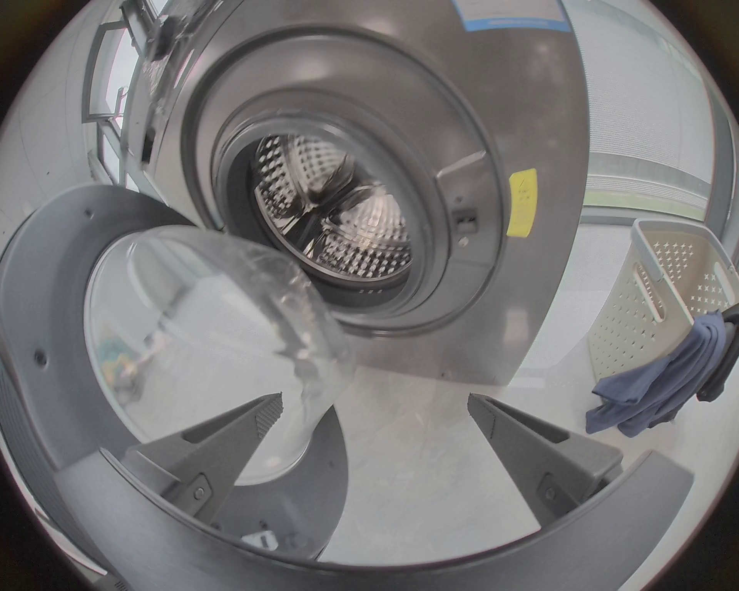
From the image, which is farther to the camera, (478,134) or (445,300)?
(445,300)

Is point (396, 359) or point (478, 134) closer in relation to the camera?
point (478, 134)

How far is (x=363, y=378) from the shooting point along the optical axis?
1.952 ft

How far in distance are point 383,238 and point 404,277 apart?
0.703 feet

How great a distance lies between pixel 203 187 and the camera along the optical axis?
0.222 metres

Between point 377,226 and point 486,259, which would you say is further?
point 377,226

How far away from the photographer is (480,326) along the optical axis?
0.252 meters

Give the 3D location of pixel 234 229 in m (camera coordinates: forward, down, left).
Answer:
(0.277, -0.107, 0.219)

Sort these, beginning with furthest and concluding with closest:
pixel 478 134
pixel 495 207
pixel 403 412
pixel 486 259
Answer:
1. pixel 403 412
2. pixel 486 259
3. pixel 495 207
4. pixel 478 134

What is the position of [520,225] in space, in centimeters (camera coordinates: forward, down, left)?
(13.1, -5.5, -11.9)

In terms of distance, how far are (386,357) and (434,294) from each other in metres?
0.280

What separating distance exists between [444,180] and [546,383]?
0.542 m

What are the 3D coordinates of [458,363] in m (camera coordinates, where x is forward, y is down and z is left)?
(0.370, 0.136, -0.176)

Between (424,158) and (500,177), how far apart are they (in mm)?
57

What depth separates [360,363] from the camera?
606 mm

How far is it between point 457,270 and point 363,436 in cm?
50.6

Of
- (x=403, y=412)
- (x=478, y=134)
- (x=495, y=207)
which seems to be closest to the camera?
(x=478, y=134)

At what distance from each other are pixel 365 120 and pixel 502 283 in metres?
0.193

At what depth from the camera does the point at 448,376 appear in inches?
17.63

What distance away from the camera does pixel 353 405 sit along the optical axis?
1.795 ft

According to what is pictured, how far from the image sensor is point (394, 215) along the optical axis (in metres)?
0.486

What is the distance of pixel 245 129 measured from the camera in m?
0.138

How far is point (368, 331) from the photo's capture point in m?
0.388
